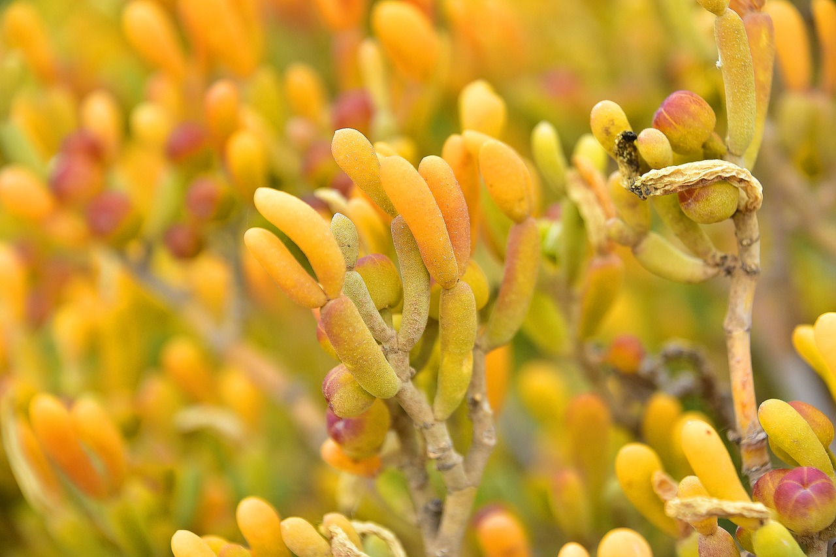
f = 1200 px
(1) Is the curled dry sheath at column 700, row 179 at less than 16 centimetres from the camera?
Solution: Yes
(2) Quick one: depth of the thin twig at column 743, row 346? Answer in cm. Roughly is fine. Don't use digits.
Solution: Thirteen centimetres
(3) Need the farther of the spot at pixel column 68, row 442 and the spot at pixel column 277, row 207 from the camera.
Solution: The spot at pixel column 68, row 442
(4) Distance of the spot at pixel column 416, row 259 from the lens? Answer in cm. Roughly is fine. Don't use digits.
Solution: Twelve centimetres
